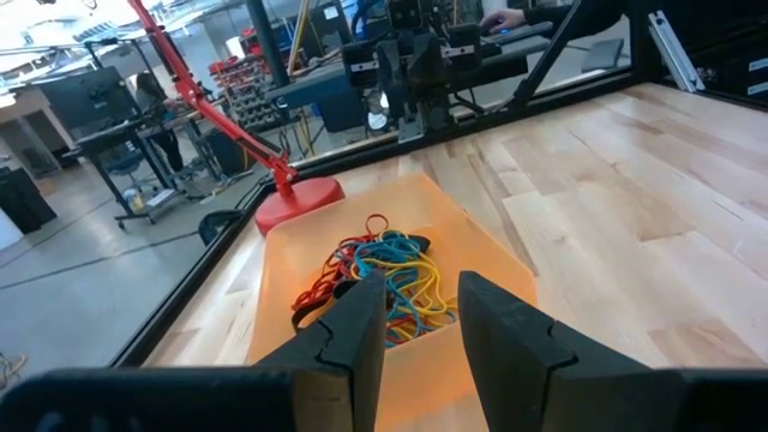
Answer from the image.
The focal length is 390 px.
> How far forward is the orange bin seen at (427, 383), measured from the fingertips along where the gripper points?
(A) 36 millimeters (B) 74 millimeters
B
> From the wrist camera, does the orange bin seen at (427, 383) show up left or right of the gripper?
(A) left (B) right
B
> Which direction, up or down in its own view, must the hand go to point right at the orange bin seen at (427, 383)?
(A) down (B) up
A
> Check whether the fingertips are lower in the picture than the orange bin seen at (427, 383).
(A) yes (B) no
B
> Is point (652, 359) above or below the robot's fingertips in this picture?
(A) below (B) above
A
